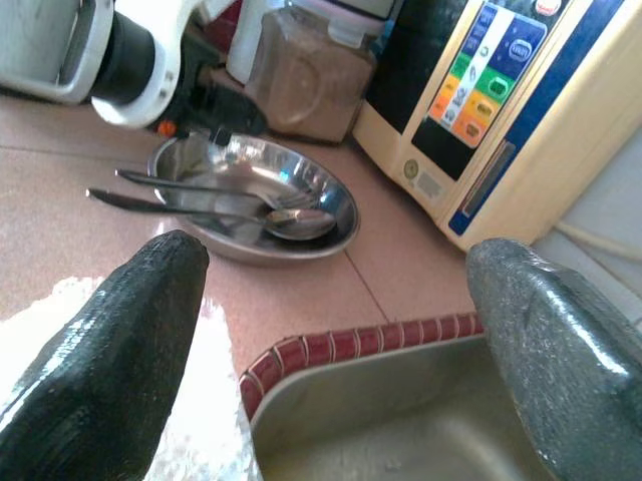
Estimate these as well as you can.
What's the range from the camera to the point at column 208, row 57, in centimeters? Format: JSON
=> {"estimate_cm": 24.6}
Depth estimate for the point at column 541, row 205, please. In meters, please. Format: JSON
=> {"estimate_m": 0.338}
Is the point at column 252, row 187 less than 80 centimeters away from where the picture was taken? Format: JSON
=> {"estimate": true}
